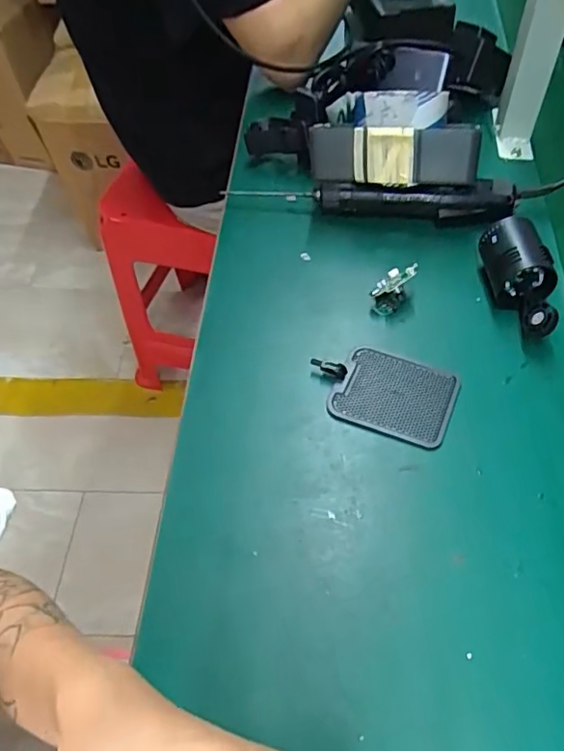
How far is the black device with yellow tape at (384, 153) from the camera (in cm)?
51.4
